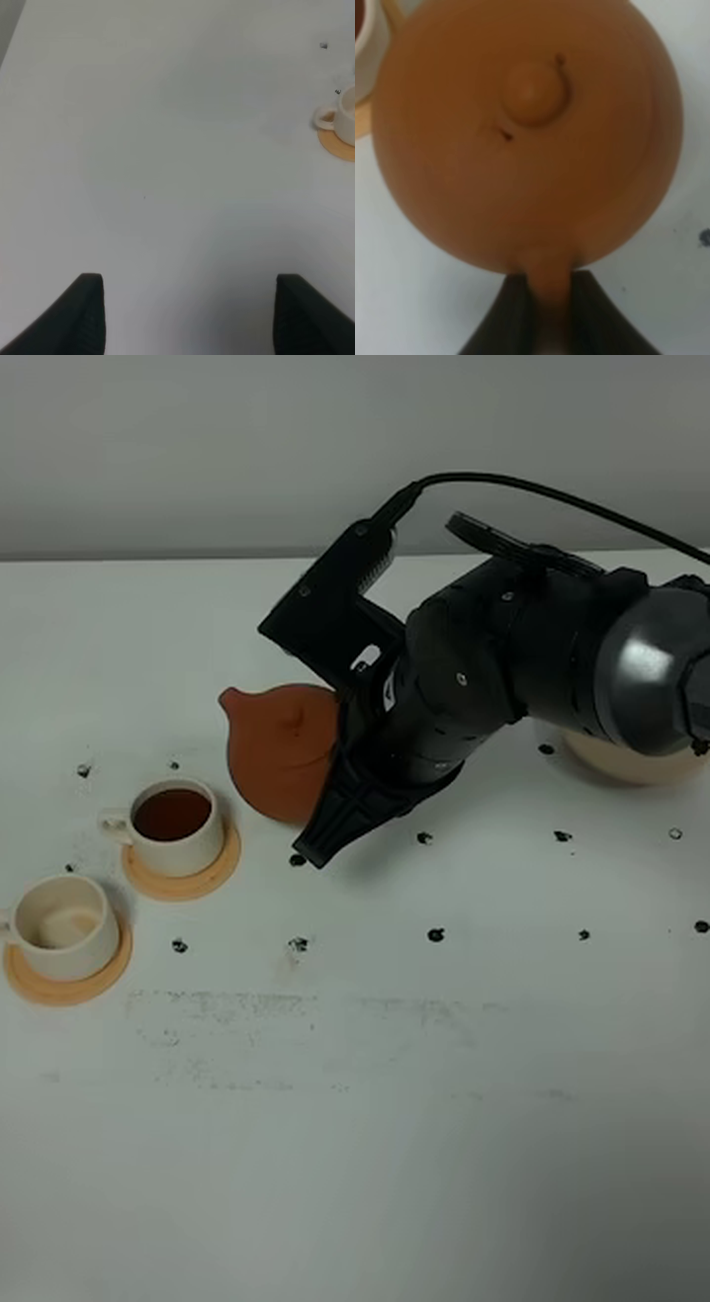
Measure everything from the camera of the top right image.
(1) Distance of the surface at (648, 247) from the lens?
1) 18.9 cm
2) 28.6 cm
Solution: 1
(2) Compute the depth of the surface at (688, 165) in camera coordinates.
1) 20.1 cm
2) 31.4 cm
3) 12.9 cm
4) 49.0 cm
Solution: 1
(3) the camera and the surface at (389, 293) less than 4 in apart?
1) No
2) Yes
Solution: 1
